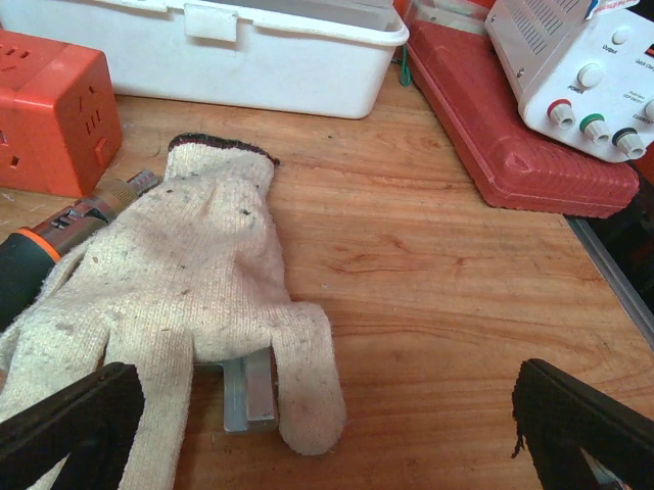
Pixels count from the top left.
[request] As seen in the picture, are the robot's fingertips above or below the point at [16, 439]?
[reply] Above
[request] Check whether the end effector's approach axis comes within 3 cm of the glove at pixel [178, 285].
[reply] No
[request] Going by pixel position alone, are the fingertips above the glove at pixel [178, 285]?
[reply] No
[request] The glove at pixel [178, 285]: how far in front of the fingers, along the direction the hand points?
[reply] Approximately 5.3 cm
